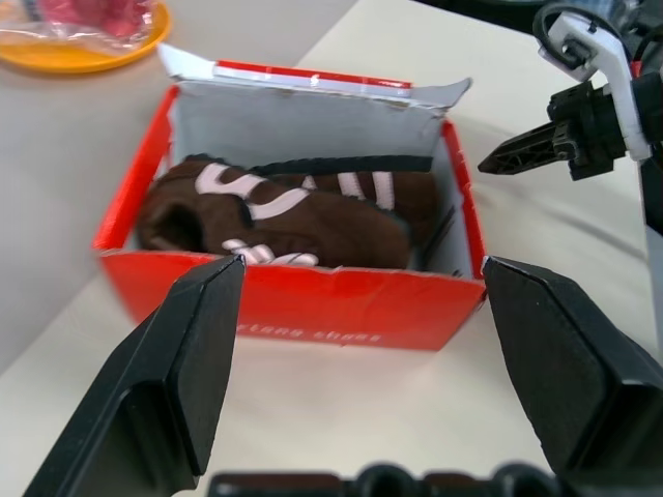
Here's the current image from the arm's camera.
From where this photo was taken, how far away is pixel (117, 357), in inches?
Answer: Roughly 2.5 in from the viewpoint.
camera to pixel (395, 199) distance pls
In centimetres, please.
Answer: I'd say 27.4 cm.
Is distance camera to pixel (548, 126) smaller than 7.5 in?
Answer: No.
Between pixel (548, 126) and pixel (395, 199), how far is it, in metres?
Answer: Straight line: 0.138 m.
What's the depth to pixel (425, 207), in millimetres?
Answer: Somewhere near 279 mm.
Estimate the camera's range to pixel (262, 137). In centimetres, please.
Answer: That's 30.7 cm.
